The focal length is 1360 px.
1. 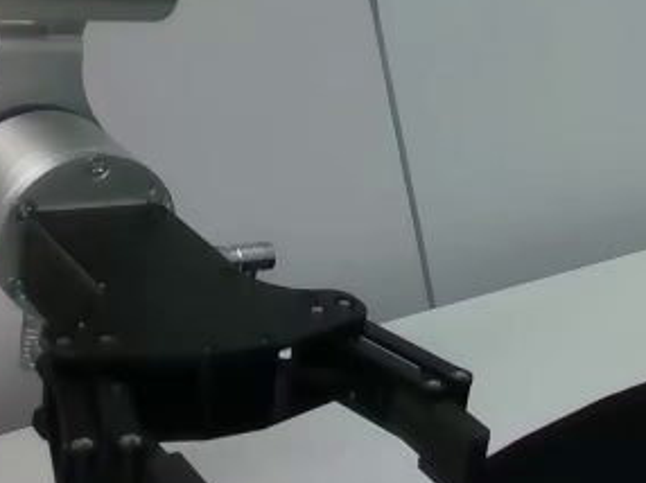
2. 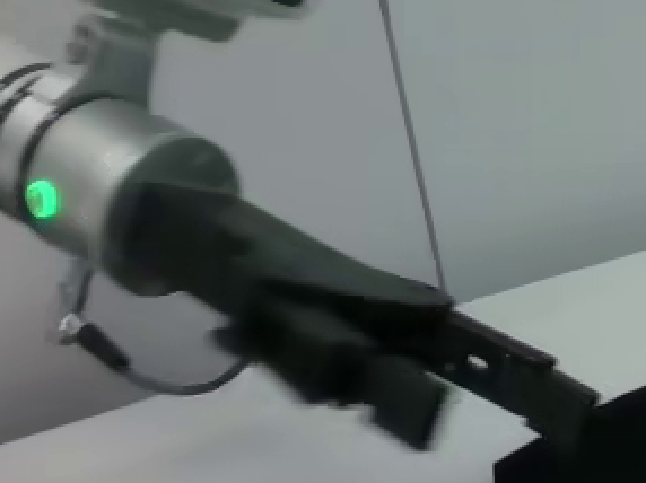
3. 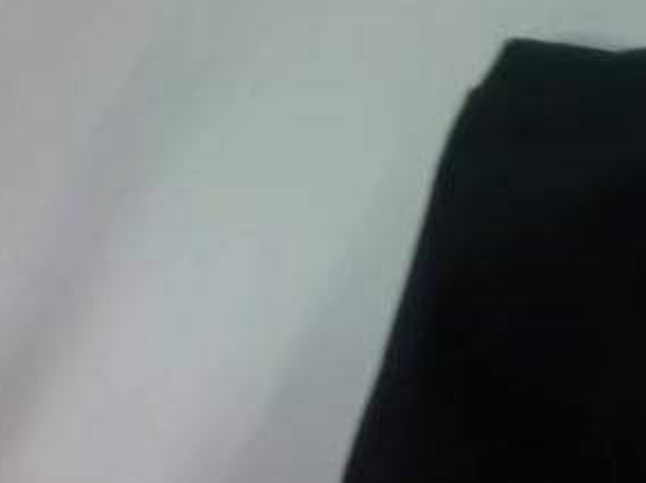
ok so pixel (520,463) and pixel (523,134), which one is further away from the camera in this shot pixel (523,134)
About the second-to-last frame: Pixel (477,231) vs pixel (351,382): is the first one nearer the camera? No
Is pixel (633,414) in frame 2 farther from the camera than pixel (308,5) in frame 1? No
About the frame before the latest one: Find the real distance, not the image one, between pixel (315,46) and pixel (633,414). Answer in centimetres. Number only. 32.4
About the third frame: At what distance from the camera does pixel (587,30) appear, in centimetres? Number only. 37.7
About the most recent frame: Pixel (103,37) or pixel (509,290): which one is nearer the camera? pixel (509,290)
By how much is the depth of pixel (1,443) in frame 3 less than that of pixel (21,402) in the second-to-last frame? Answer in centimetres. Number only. 34.5
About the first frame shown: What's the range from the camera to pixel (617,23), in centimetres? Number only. 85.1
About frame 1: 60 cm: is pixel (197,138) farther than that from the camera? Yes
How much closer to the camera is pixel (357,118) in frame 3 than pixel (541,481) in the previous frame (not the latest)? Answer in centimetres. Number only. 13.7
